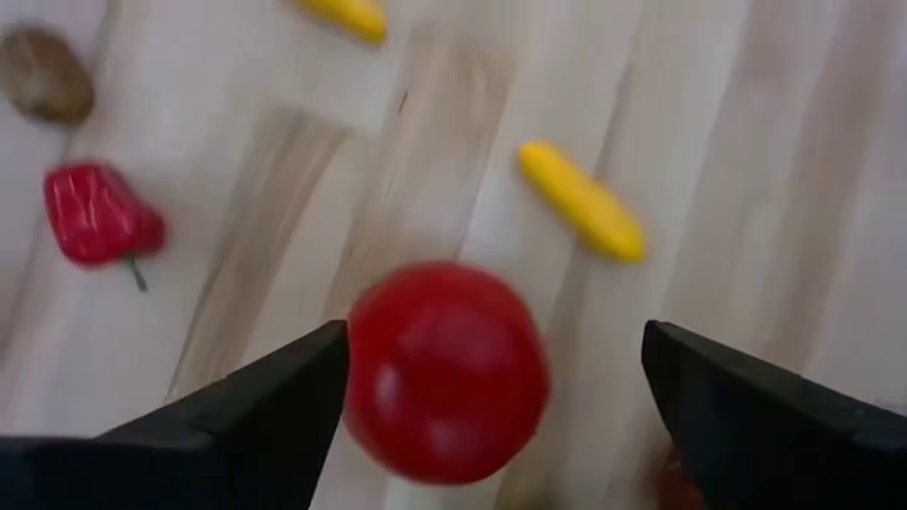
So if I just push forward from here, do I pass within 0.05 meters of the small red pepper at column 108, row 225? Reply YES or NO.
NO
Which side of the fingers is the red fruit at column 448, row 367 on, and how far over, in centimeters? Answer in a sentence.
Seen from the wrist camera, the red fruit at column 448, row 367 is offset from the fingertips by 1.3 centimeters to the left.
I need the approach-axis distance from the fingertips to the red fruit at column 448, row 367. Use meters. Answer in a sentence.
Along the gripper's pointing direction, the red fruit at column 448, row 367 lies ahead of the fingertips by 0.012 meters.
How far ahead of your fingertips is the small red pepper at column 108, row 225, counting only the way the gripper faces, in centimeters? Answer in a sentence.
The forward offset of the small red pepper at column 108, row 225 from the gripper's fingertips along the approach axis is 3.8 centimeters.
